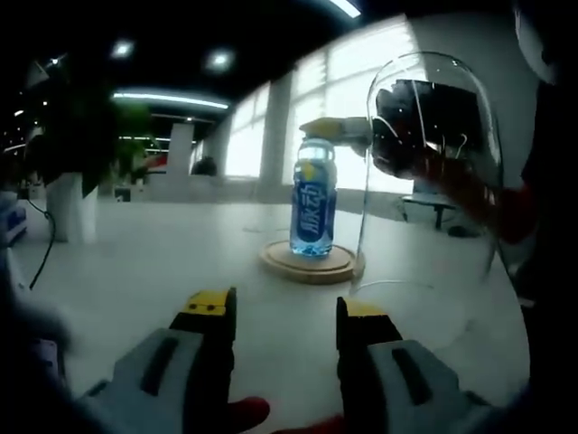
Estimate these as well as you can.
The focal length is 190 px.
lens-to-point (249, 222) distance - 62.3 centimeters
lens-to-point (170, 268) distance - 22.3 centimeters
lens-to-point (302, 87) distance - 218.3 centimeters
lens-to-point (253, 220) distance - 67.2 centimeters
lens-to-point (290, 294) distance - 21.1 centimeters
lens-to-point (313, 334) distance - 14.0 centimeters
